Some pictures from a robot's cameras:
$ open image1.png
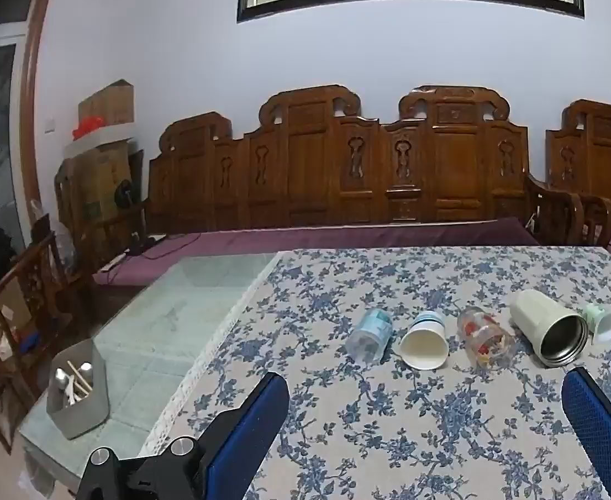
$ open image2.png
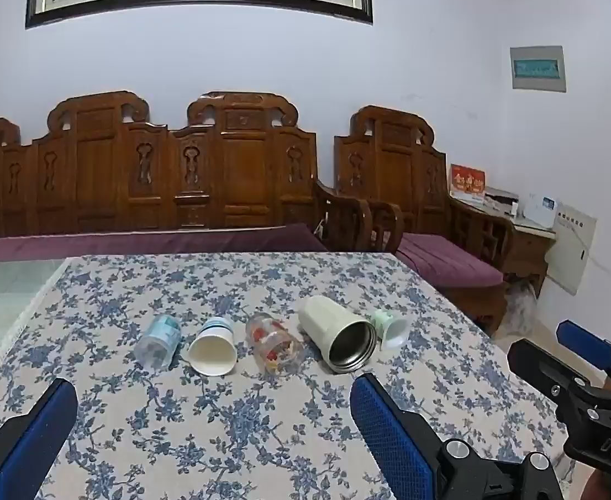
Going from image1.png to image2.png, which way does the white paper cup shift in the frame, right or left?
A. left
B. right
A.
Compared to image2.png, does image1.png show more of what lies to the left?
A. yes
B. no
A.
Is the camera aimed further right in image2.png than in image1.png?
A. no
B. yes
B.
